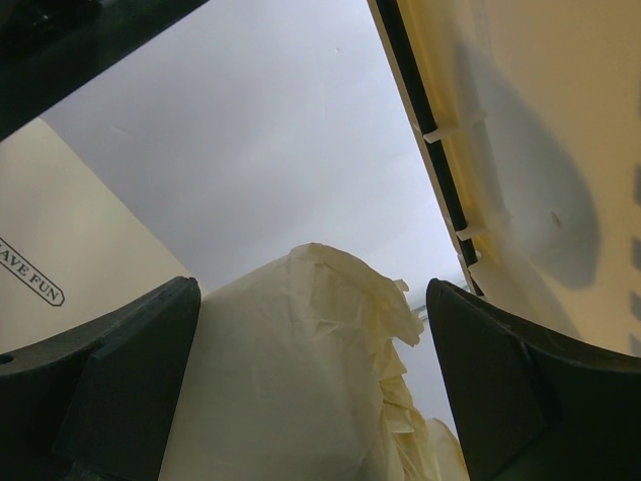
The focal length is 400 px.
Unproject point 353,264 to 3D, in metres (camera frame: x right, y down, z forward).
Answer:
(0.013, 0.009, 0.152)

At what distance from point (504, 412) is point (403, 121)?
1.160 feet

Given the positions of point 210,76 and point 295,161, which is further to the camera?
point 295,161

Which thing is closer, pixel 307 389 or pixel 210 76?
pixel 307 389

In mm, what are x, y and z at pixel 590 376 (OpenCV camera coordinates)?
(45, 23, 66)

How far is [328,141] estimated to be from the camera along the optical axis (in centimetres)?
39.8

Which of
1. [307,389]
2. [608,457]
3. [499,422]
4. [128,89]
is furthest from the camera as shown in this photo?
[128,89]

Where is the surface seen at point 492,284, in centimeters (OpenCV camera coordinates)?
(12.8, 3.2, 29.5)

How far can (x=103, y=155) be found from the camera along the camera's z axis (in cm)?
34.2

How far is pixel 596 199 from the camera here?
0.13 metres

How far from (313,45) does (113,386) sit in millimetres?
309

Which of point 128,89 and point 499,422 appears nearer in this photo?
point 499,422

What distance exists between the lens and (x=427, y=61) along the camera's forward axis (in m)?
0.23

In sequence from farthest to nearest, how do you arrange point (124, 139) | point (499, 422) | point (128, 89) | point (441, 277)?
point (441, 277)
point (124, 139)
point (128, 89)
point (499, 422)

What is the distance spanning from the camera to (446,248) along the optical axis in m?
0.59

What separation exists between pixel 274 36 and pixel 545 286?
26.1 centimetres

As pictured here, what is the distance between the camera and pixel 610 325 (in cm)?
15.9

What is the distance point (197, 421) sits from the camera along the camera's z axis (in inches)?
4.93

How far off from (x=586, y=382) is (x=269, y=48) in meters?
0.32

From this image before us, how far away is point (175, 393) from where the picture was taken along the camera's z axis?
0.12 m

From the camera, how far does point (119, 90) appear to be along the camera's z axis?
30.5 centimetres

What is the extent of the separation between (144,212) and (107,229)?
0.17 metres

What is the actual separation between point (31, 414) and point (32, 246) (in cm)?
15.1
